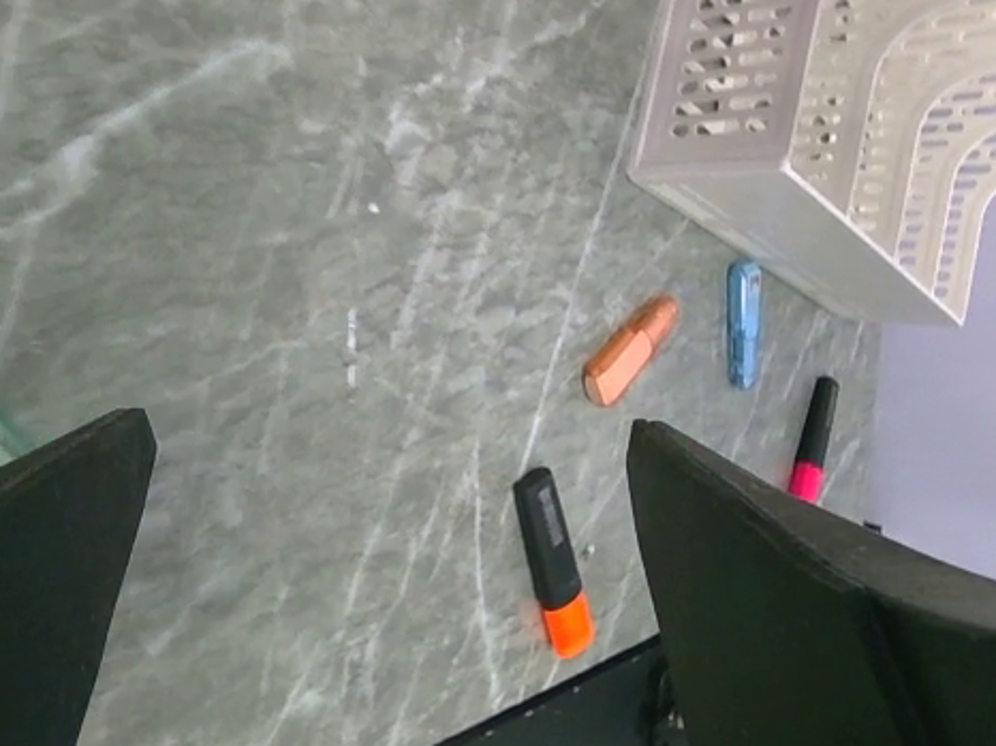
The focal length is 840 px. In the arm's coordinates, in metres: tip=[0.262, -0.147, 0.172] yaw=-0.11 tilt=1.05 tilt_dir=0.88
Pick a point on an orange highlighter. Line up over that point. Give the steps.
Orange highlighter: at (558, 586)
Spot straight below the gripper: (59, 359)
Offset right in the image ≈ 0.244 m
Offset up in the image ≈ -0.133 m
Image right, in the arm's axes = (cos(yaw), sin(yaw)) = (cos(-0.11), sin(-0.11)) = (0.994, -0.110)
Image up, in the arm's axes = (-sin(yaw), cos(yaw)) = (0.110, 0.994)
Move = offset right · image right + offset up · image up = 0.244 · (0.994, -0.110) + (-0.133) · (0.110, 0.994) = (0.228, -0.159) m
Target = tip + move = (0.262, -0.147) + (0.228, -0.159) = (0.490, -0.306) m
Distance to move = √(0.228² + (-0.159)²) = 0.278 m
Lined up already (within 0.02 m)? 0.278 ≥ 0.02, so no
